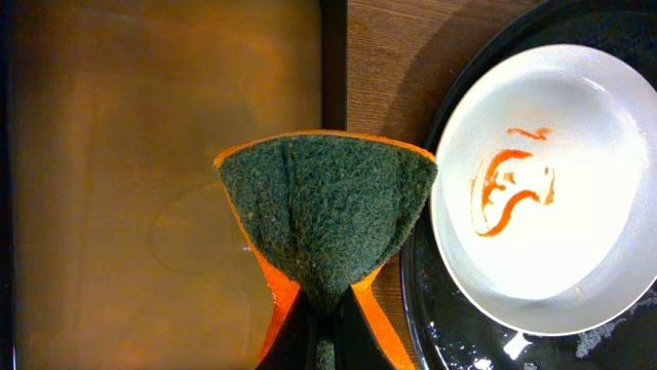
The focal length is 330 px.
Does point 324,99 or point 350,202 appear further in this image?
point 324,99

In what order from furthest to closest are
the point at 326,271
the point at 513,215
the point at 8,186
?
the point at 513,215, the point at 8,186, the point at 326,271

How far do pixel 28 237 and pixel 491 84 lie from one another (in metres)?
0.291

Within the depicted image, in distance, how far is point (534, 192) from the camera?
0.231m

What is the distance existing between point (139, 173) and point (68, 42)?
0.273 ft

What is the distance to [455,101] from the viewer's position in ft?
0.687

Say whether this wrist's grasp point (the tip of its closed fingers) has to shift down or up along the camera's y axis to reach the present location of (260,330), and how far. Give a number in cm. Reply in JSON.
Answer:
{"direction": "down", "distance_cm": 5.7}

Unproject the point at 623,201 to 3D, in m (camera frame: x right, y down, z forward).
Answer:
(0.215, 0.012, 0.241)

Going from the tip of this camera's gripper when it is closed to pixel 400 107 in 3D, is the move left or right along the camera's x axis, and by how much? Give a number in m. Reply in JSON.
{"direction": "right", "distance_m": 0.048}

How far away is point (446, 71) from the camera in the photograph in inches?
8.87

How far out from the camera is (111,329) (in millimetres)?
195

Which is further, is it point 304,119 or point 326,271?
point 304,119

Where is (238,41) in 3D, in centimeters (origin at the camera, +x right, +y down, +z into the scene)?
(-5.6, -8.8, 20.3)

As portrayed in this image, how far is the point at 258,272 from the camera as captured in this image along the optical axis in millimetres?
208

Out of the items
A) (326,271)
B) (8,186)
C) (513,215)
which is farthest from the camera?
(513,215)

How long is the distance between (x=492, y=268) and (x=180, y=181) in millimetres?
213

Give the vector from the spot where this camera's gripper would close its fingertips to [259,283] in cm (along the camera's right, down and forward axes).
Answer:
(-4.3, 2.7, 11.3)

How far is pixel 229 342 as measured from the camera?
206 mm

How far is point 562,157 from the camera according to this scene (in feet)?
0.765

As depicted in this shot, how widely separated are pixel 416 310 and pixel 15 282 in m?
0.233

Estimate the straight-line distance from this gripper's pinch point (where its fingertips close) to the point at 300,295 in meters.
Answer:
0.012

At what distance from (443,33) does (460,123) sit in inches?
2.55

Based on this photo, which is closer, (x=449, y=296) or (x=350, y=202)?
(x=350, y=202)

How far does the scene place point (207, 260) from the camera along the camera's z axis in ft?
0.666

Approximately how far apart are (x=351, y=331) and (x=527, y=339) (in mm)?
231

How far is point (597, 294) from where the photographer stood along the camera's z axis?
0.234 metres

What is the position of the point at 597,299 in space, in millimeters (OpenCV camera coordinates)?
(189, 80, 232)
